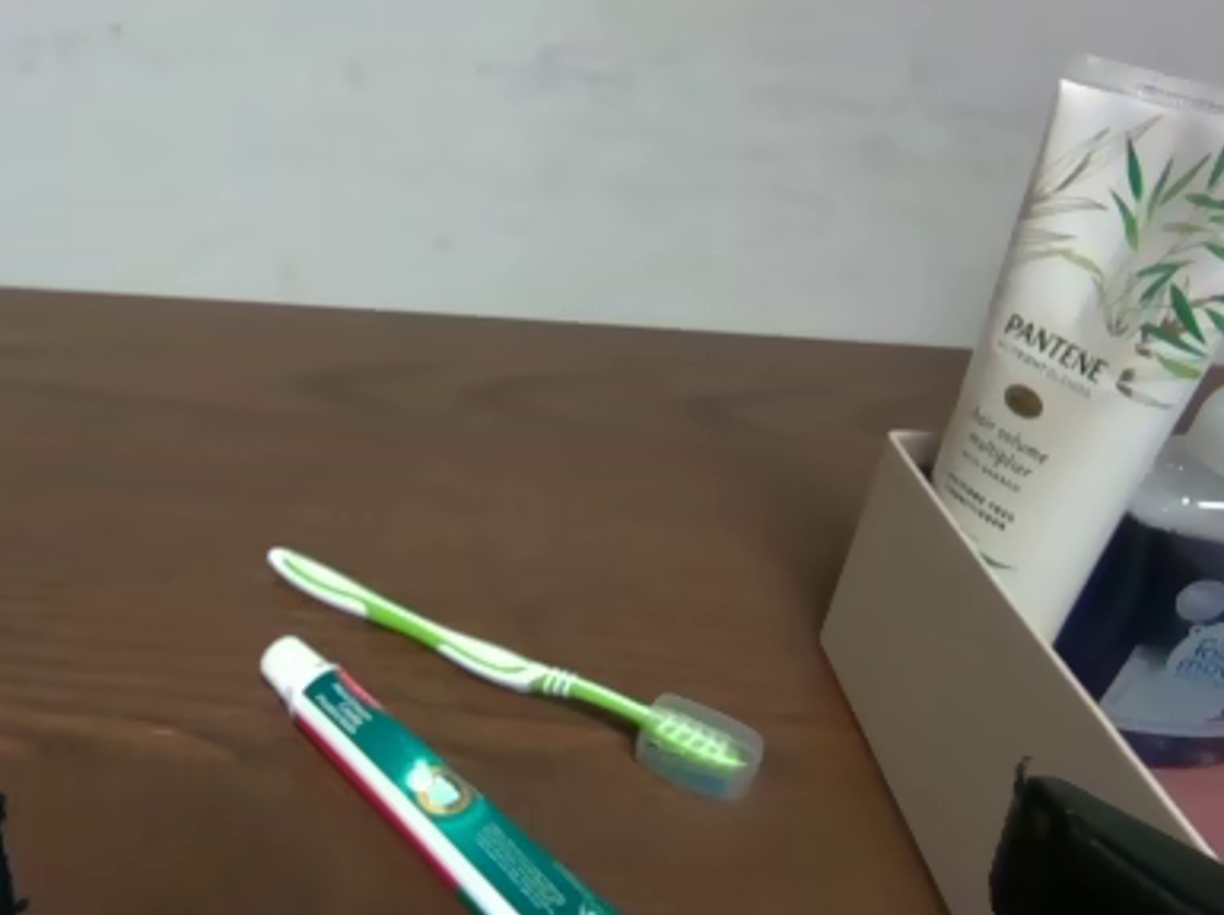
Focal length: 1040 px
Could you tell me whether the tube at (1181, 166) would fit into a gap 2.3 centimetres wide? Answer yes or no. no
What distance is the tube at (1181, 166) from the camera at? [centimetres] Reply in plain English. From the viewpoint of this photo, the tube at (1181, 166) is 24.7 centimetres away.
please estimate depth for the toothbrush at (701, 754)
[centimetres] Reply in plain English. The distance from the camera to the toothbrush at (701, 754) is 31.6 centimetres.
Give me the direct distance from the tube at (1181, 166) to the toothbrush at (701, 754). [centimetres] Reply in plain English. The distance of the tube at (1181, 166) from the toothbrush at (701, 754) is about 20.2 centimetres.
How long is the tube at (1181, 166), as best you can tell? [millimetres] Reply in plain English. Physically, the tube at (1181, 166) is about 128 millimetres in length.
